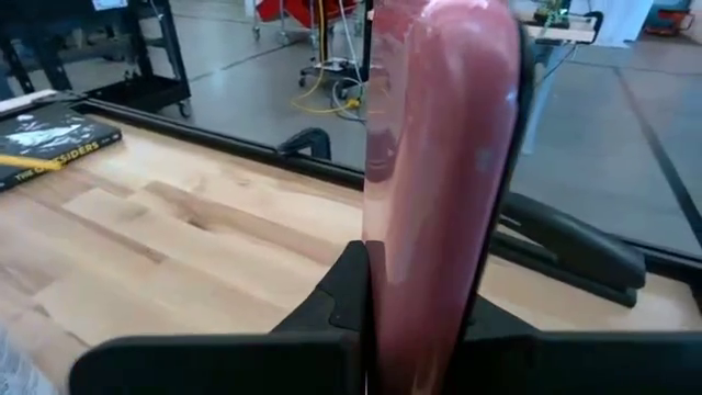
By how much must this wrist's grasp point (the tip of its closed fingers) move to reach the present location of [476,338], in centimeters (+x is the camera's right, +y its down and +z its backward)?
(0.9, 0.3, 5.4)

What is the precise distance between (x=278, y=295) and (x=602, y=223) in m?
1.875

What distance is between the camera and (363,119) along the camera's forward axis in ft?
8.831

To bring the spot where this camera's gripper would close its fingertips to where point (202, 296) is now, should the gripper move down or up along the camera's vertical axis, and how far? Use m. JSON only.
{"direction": "down", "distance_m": 0.065}

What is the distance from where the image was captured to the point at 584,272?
312 mm

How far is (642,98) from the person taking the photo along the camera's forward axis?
3.126m

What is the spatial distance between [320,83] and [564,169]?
2136 mm

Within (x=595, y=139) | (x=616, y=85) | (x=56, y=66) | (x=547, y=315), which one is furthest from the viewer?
(x=616, y=85)

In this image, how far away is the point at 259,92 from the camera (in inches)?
123.55

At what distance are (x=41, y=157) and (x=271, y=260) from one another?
0.373 m

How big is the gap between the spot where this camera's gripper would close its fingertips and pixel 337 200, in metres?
0.316

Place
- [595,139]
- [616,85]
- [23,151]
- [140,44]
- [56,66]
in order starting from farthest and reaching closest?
[616,85] > [140,44] > [595,139] > [56,66] > [23,151]

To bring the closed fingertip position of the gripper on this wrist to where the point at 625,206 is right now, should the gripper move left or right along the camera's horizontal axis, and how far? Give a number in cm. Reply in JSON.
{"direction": "right", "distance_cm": 139.5}

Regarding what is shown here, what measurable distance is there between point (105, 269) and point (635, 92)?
419.2cm

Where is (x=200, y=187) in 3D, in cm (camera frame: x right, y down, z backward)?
(-18.5, -1.5, -44.3)

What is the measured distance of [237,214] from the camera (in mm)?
398

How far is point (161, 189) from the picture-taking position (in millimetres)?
438

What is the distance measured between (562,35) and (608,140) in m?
0.967

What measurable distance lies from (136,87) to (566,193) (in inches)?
113.12

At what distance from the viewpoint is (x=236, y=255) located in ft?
1.141

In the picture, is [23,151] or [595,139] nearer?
[23,151]

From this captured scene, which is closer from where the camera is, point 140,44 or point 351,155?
point 351,155

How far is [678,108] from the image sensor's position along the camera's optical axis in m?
2.936

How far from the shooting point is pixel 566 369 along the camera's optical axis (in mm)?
35

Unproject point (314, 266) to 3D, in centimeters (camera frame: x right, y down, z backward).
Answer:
(-3.3, 6.3, -33.6)

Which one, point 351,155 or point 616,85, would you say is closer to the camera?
point 351,155

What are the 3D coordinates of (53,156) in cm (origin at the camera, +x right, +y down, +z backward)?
(-39.3, -5.7, -47.0)
